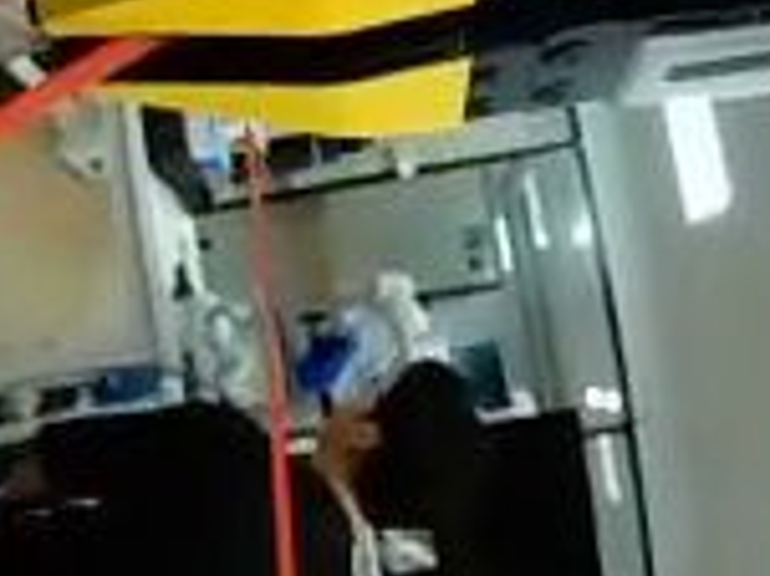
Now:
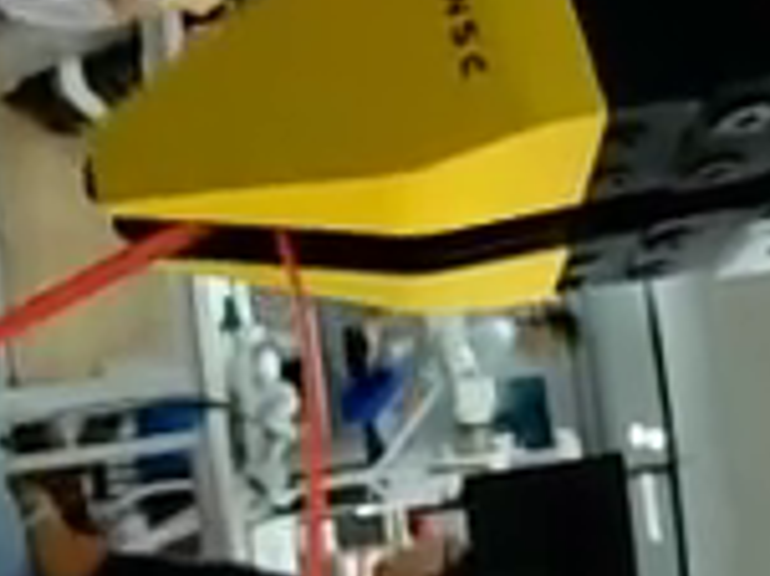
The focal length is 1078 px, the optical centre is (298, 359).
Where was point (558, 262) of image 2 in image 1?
[463, 75]
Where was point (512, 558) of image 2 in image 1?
[473, 518]
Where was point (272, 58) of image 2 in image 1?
out of view
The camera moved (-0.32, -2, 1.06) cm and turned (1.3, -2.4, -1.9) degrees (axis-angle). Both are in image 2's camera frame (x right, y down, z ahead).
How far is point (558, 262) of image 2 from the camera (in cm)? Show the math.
In image 1: (463, 75)
Lens distortion: too large to triangulate
Depth ≈ 11.7 cm
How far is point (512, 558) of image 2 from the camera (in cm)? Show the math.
In image 1: (473, 518)
Lens distortion: small
Without the rotation = (473, 518) rotated by (-1.3, 2.4, 1.9) degrees = (515, 551)
Shift in y = 551 - 558 = -7 px, too small to triangulate
Depth ≈ 217.4 cm
